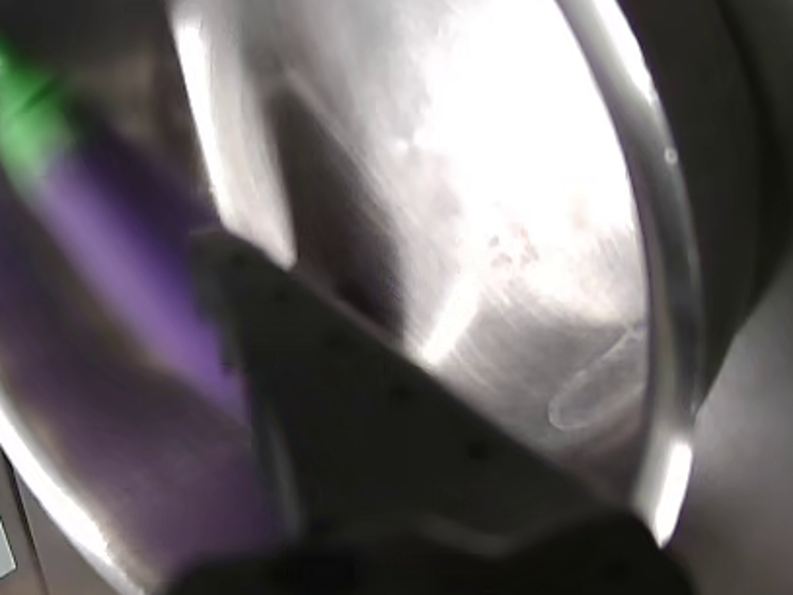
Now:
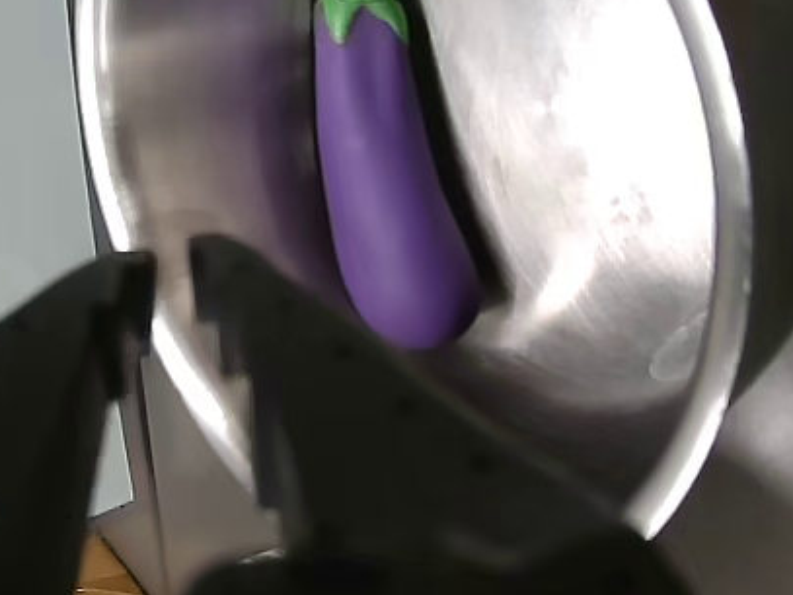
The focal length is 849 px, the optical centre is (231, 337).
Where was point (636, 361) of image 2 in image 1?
[531, 410]
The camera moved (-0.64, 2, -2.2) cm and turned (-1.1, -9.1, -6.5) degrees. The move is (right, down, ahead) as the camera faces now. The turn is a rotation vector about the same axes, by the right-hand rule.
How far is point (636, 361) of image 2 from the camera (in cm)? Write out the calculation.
Same point in image 1: (531, 410)
Lens distortion: too large to triangulate
Depth by eye ≈ 22.6 cm
